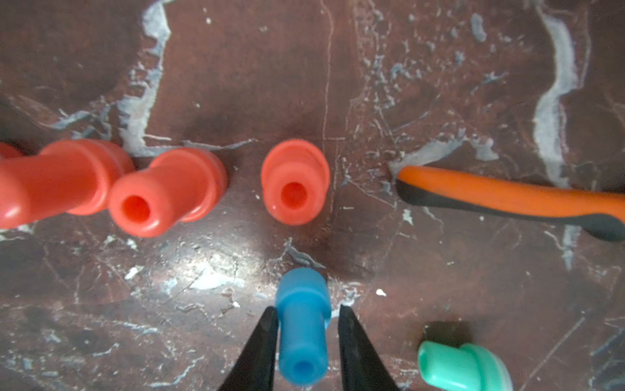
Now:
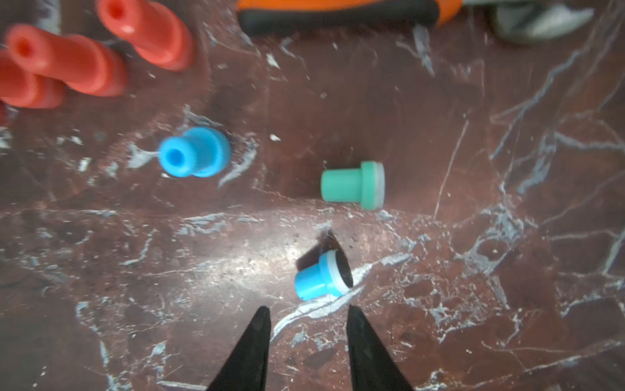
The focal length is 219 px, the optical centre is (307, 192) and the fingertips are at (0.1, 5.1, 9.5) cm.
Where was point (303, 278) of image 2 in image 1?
out of view
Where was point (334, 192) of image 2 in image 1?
[442, 382]
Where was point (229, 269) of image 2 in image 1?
out of view
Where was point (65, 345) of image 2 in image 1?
out of view
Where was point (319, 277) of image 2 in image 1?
out of view
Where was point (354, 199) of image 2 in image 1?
out of view
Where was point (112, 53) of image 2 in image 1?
[219, 168]
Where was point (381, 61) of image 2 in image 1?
[523, 244]
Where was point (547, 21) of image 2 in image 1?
out of view
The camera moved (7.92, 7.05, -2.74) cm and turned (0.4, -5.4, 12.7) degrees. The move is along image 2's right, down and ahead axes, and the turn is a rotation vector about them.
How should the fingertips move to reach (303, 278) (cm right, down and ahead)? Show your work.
In image 1: out of view, so can't triangulate
Depth ≈ 14.4 cm
Right of the camera ≈ -0.3 cm
Down from the camera ≈ 5.2 cm
From the fingertips = (right, down, depth) − fingertips = (-0.3, 5.2, 14.4) − (0.1, 5.1, 9.5) = (-0.4, 0.1, 4.9) cm
Would the fingertips close on that exact spot? no
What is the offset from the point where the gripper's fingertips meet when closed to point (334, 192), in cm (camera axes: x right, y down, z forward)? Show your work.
In image 1: (442, 382)
Lens distortion: small
Without the rotation = (442, 382) rotated by (-0.4, 5.4, -12.7) degrees = (516, 360)
Shift in x = 516 − 334 = 182 px
Pixels from centre = 516 − 307 = 209 px
Depth = (focal length × move right − pixels from centre × move ahead) / shift = (219 × 7.92 − 209 × (-2.74)) / 182 = (1734.48 − (-572.66)) / 182 = 2307.14 / 182 = 12.7 cm
Right of the camera = (x − centre x) × depth / focal length = (334 − 307) × 12.7 / 219 = 1.6 cm
Down from the camera = (y − centre y) × depth / focal length = (192 − 192) × 12.7 / 219 = 0.0 cm
From the fingertips = (right, down, depth) − fingertips = (1.6, 0.0, 12.7) − (0.1, 5.1, 9.5) = (1.5, -5.1, 3.2) cm
Would the fingertips close on that exact spot? no
